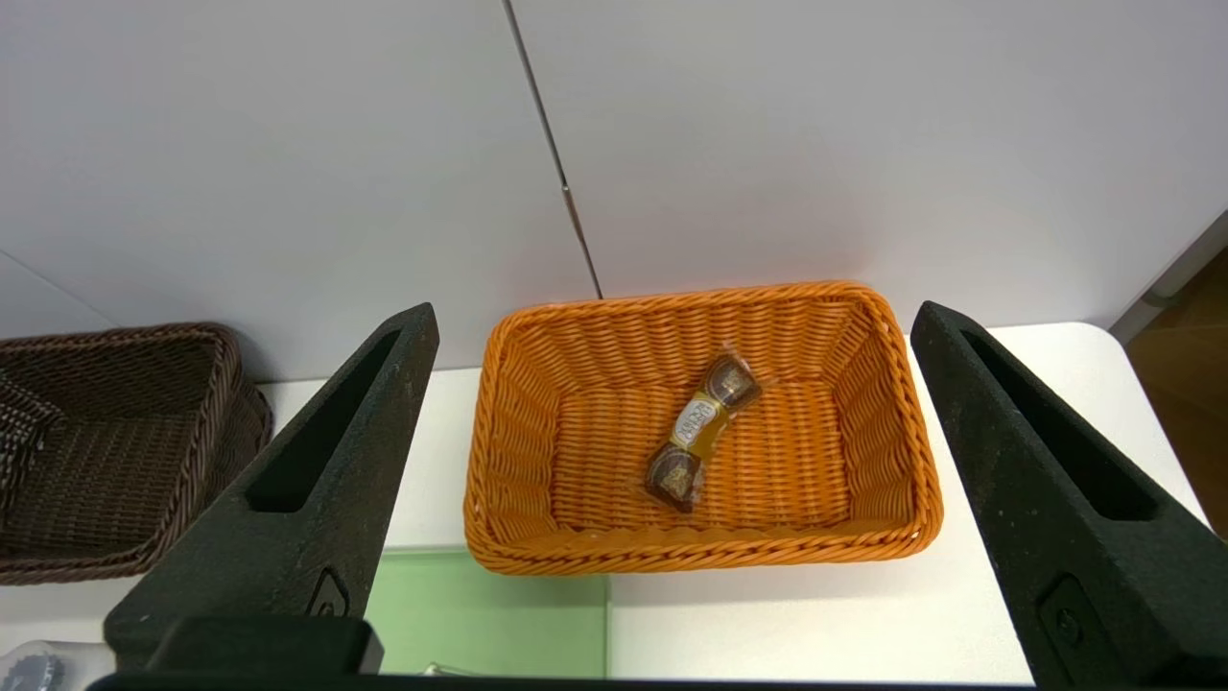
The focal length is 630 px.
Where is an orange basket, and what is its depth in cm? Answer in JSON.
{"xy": [518, 442], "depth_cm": 46.4}
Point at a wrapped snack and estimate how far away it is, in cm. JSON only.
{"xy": [700, 430], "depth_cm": 44.6}
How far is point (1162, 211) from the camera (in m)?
0.406
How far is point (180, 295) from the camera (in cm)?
47.5
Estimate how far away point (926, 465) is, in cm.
37.5
